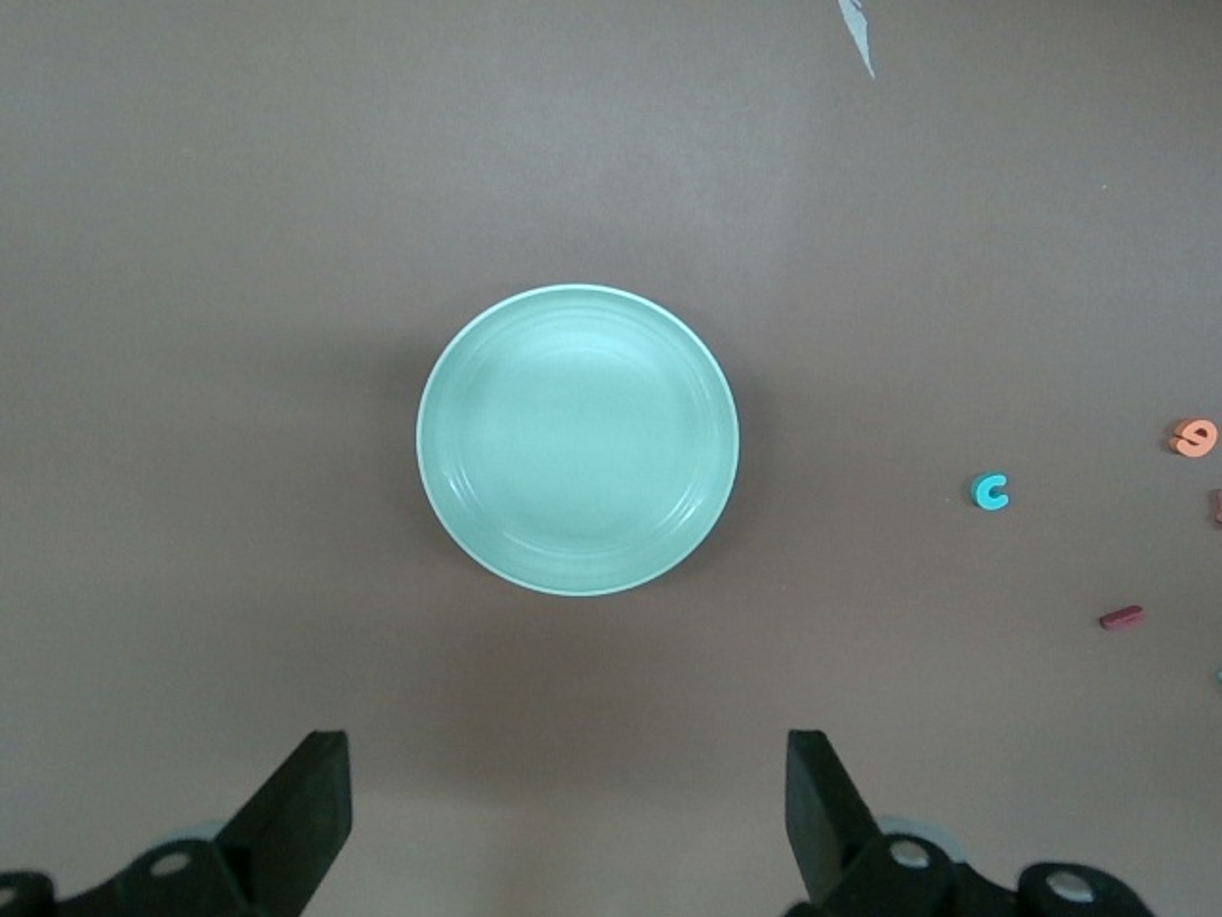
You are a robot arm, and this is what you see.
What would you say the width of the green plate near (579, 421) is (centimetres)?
Looks like 19.6 centimetres.
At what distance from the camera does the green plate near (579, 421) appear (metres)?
Looks like 0.470 metres.
